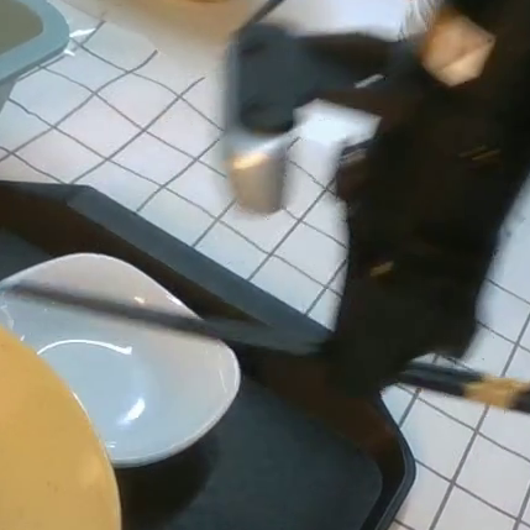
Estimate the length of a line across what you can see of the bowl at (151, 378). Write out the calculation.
Physical span ≈ 12.3 cm
Edge pixels: (41, 263), (200, 438)
Span in pixels = sqrt((200 - 41)^2 + (438 - 263)^2) = 236 px
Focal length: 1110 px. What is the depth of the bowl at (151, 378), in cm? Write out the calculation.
Depth = focal length * physical span / span in pixels = 1110 * 12.3 / 236 = 57.9 cm
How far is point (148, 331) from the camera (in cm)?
59.6
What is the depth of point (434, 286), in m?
0.422
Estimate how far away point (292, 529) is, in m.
0.552
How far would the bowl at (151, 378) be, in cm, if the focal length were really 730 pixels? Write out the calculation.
Depth = focal length * physical span / span in pixels = 730 * 12.3 / 236 = 38.0 cm
